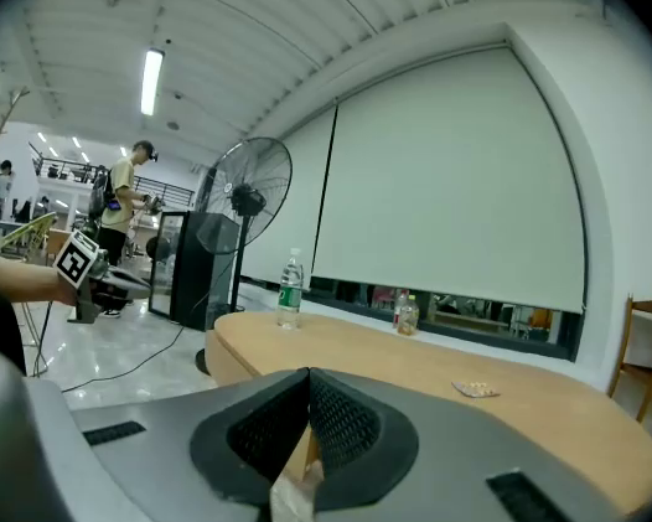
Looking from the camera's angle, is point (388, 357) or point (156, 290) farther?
point (156, 290)

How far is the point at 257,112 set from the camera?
2.30 m

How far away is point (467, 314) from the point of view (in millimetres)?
862

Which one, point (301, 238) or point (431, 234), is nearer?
point (431, 234)

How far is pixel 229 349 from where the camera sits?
0.30 metres

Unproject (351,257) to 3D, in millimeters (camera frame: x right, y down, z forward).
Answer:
(182, -28, 1340)

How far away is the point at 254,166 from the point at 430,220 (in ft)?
3.54

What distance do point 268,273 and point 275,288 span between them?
0.20m

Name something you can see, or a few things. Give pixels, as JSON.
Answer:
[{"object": "tabletop", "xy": [523, 414]}]

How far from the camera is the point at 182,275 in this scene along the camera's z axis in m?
1.41

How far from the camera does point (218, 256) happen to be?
4.952 feet

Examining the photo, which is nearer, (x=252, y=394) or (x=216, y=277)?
(x=252, y=394)

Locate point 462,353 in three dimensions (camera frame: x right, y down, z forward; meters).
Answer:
(0.391, 0.251, 0.428)

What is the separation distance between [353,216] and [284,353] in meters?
1.22

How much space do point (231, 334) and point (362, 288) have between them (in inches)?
39.96

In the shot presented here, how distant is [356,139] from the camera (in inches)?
58.92

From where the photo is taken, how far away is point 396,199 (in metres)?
1.18

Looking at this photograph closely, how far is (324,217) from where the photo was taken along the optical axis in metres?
1.60
